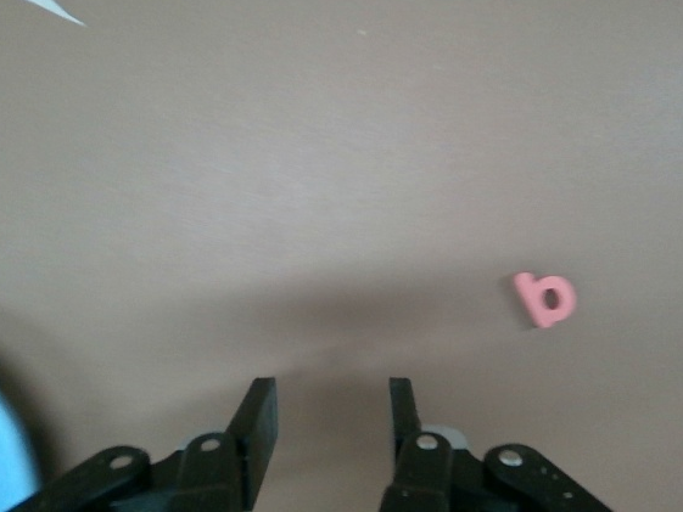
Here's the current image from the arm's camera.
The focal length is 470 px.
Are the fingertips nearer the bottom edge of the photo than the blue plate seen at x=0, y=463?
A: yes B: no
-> B
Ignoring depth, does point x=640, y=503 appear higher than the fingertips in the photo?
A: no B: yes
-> A
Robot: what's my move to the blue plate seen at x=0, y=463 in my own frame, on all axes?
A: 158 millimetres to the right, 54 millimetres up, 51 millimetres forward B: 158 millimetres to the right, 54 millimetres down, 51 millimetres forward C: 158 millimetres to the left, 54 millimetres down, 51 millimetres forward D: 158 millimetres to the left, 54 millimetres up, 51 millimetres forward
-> C
